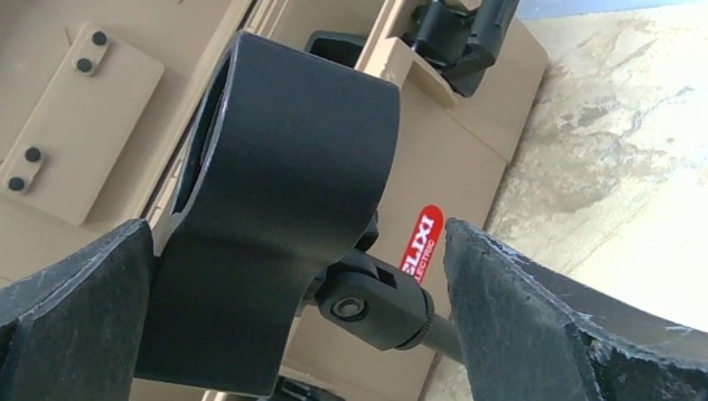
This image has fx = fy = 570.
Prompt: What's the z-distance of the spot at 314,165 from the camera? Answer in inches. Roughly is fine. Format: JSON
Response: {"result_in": 5}

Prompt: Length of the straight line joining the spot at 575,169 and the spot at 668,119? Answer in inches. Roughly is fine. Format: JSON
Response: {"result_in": 3}

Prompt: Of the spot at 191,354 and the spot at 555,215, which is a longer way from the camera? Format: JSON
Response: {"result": "spot at 555,215"}

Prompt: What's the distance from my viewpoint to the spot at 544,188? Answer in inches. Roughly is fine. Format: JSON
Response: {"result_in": 17}

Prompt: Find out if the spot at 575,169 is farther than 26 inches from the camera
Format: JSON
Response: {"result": false}

